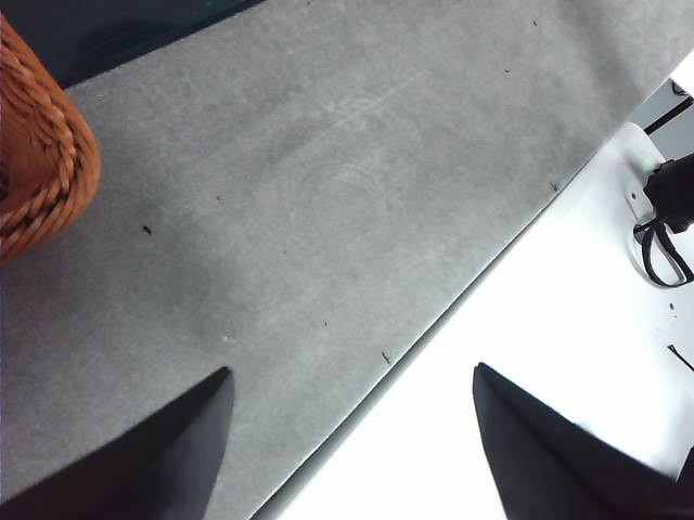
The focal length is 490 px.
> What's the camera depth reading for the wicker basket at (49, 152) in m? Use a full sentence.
The wicker basket is at a depth of 0.203 m.
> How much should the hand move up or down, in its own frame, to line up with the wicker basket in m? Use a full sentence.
Relative to where the jaws point in the wrist view, the wicker basket is 0.042 m up.
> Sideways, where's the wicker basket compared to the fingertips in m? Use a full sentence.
The horizontal offset in the image from the tool tip to the wicker basket is 0.127 m left.
